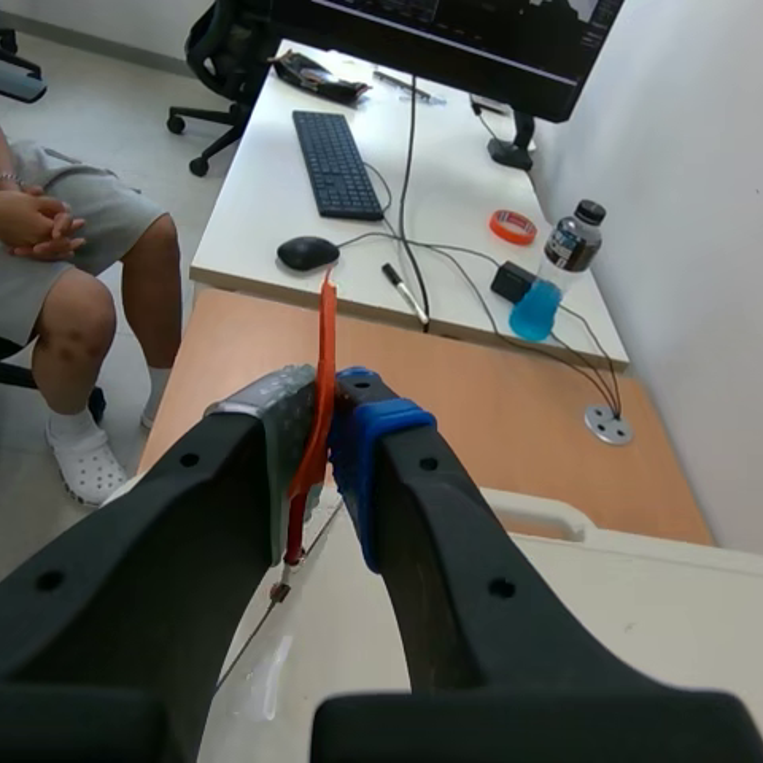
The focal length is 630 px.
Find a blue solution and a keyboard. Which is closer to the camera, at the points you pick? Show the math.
Blue solution: at (531, 318), depth: about 94.2 cm
Keyboard: at (340, 183), depth: about 110.1 cm
Comparison: 94.2 < 110.1
Answer: blue solution
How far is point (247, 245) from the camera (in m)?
0.922
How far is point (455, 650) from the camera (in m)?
0.063
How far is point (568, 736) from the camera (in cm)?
4.1
